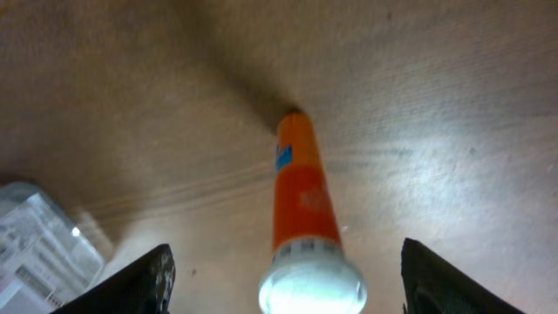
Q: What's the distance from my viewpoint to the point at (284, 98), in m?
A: 0.199 metres
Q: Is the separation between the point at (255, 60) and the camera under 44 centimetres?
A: yep
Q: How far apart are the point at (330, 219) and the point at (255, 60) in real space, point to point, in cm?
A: 12.2 centimetres
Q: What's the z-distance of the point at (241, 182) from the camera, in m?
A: 0.233 metres
